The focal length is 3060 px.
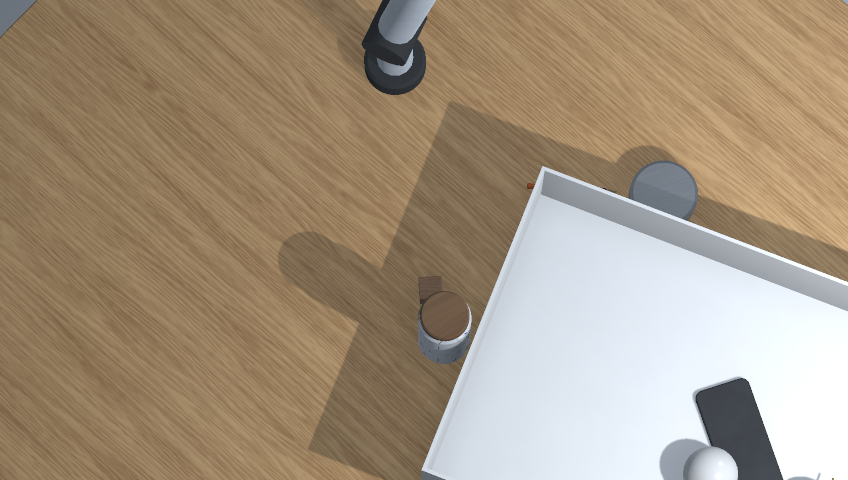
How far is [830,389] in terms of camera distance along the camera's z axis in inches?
148.09

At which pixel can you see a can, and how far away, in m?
[665,188], 3.787 m

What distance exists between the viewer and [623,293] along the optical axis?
3.789m

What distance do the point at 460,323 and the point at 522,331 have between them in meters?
0.165

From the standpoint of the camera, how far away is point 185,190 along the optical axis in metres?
3.821

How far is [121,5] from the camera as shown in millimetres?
3877

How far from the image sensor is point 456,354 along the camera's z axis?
3726mm

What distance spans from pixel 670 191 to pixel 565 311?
197 mm

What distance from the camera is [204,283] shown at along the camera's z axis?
3793 millimetres

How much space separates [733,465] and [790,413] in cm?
11.9

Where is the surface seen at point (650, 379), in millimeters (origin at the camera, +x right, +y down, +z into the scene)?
(279, 172, 3764)

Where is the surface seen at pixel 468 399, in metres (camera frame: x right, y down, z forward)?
(0.055, 0.196, 3.757)

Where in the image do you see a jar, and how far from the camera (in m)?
[444,327], 3.631 m

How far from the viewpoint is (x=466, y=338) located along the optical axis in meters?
3.682

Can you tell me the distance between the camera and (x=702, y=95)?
3851 millimetres

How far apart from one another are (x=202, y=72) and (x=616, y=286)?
587 millimetres
